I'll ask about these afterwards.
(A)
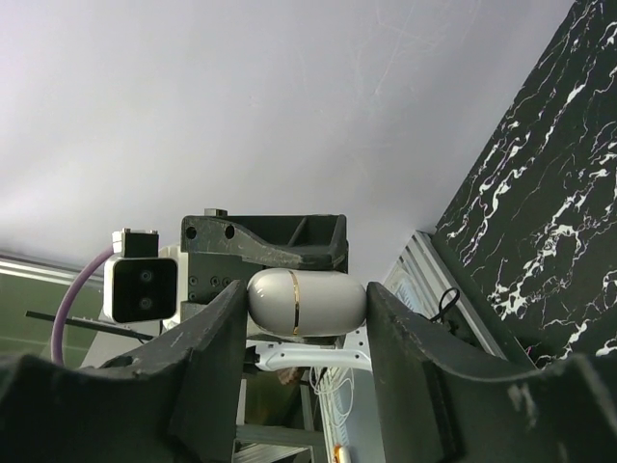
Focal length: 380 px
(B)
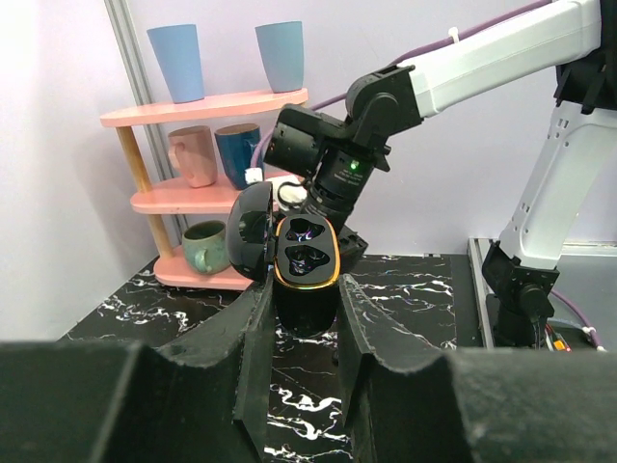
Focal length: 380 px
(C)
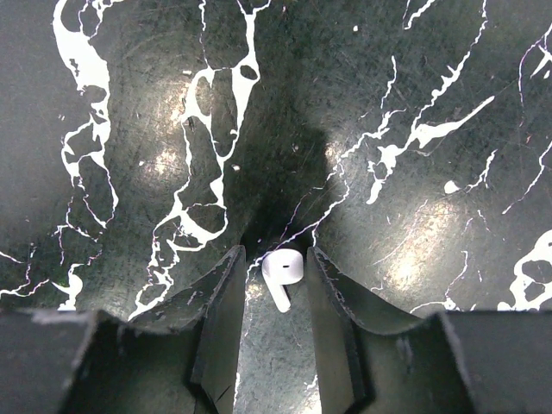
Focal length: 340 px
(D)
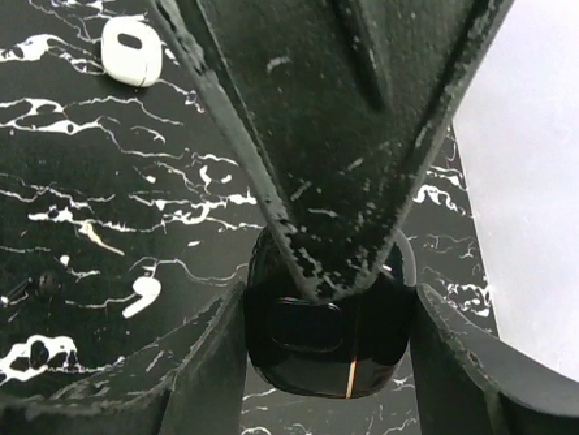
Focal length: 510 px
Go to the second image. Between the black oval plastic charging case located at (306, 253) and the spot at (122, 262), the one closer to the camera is the black oval plastic charging case located at (306, 253).
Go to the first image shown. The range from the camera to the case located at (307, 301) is 5.1 inches.
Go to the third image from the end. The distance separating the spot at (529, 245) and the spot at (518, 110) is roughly 14.6 inches.
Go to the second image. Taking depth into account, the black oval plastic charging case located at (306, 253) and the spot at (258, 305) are 1.3 inches apart.
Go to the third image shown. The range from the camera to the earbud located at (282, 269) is 5.6 inches.
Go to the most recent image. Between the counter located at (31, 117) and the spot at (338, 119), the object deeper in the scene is the counter located at (31, 117).
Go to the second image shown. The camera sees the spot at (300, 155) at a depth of 15.6 inches.
